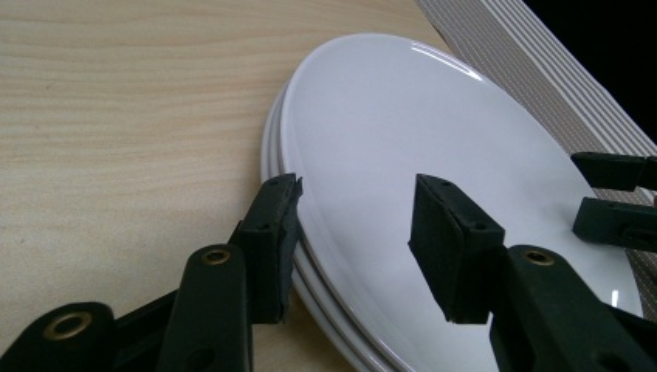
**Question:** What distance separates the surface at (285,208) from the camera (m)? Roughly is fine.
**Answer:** 0.09 meters

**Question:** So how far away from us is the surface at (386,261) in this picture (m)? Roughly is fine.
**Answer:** 0.13 meters

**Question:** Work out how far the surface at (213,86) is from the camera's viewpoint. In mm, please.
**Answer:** 165 millimeters

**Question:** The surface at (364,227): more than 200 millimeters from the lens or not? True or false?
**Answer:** False

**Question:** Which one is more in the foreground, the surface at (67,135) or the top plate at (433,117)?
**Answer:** The surface at (67,135)

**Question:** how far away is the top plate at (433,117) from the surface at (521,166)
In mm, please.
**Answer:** 65 millimeters

